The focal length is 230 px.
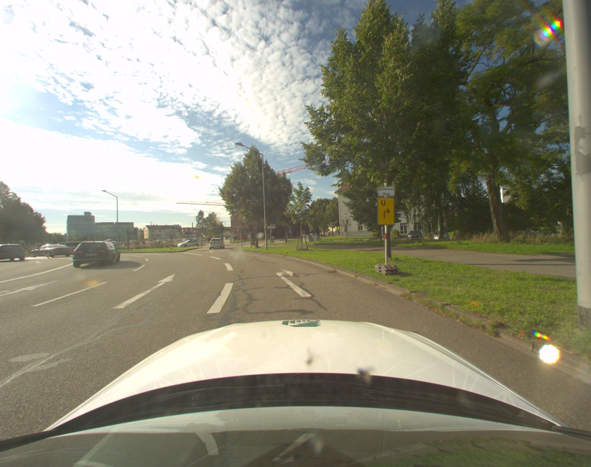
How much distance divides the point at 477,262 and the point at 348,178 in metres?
6.52

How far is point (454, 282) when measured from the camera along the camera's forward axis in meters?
5.91

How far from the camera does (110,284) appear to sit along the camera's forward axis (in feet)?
25.8

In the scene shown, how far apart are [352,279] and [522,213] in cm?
2340

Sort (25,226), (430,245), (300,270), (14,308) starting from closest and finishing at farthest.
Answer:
(14,308), (300,270), (430,245), (25,226)

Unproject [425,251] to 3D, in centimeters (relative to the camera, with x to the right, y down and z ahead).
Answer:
(771, 108, 1379)

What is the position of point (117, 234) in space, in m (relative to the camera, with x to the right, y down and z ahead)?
(-31.51, 0.07, 41.33)

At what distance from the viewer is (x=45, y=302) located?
19.3ft

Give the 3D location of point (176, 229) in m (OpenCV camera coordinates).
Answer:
(-16.64, -0.63, 32.55)

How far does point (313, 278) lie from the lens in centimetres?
781

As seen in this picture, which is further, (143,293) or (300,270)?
(300,270)

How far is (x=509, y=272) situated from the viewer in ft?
23.2

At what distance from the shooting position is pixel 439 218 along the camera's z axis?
71.1 ft

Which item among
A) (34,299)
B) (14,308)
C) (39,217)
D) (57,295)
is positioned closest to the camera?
(14,308)

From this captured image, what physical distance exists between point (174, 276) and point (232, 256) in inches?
342

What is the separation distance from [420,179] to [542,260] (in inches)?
226

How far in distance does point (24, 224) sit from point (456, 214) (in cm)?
7475

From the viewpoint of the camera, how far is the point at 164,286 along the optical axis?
723 centimetres

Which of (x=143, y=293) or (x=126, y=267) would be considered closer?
(x=143, y=293)

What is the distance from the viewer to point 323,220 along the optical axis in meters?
76.5

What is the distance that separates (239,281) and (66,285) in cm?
581

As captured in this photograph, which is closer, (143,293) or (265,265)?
(143,293)

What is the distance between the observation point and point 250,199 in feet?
81.6
